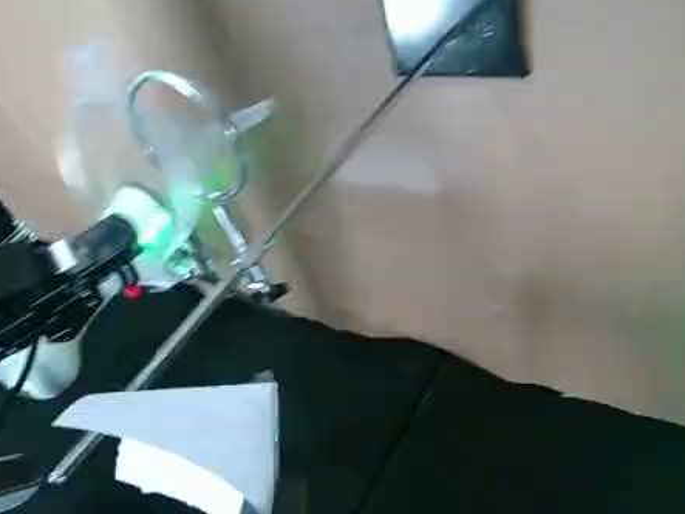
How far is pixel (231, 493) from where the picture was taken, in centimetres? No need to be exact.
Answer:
Approximately 13 centimetres.
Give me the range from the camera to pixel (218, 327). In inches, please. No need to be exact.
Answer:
Looks like 46 inches.
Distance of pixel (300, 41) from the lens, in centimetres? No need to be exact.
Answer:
Estimated at 67 centimetres.
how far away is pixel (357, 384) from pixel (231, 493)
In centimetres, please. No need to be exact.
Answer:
I'd say 88 centimetres.
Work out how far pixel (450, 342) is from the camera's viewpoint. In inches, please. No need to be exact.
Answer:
Estimated at 36 inches.
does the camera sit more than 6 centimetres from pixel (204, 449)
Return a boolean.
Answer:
True
